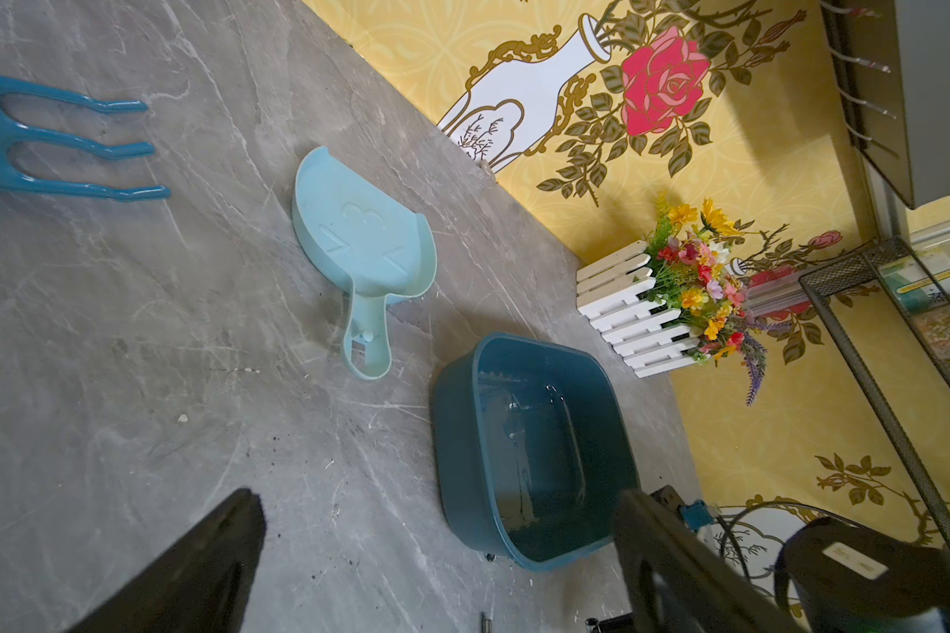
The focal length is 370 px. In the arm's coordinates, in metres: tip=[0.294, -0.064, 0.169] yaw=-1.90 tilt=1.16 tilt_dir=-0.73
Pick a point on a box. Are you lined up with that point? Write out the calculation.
Box: at (451, 439)
Going straight down, the gripper lands at: (230, 526)
Gap right in the image: about 0.142 m
Gap up in the image: about 0.058 m
Image right, in the arm's axes = (cos(yaw), sin(yaw)) = (cos(-1.90), sin(-1.90)) = (-0.323, -0.946)
Image up, in the arm's axes = (-sin(yaw), cos(yaw)) = (0.946, -0.323)
Move = gap right * image right + gap up * image up = 0.142 * (-0.323, -0.946) + 0.058 * (0.946, -0.323) = (0.009, -0.153) m
Target = tip + move = (0.294, -0.064) + (0.009, -0.153) = (0.303, -0.217) m
Distance to move = sqrt(0.009^2 + (-0.153)^2) = 0.153 m
Lined up (within 0.02 m)? 0.153 >= 0.02, so no
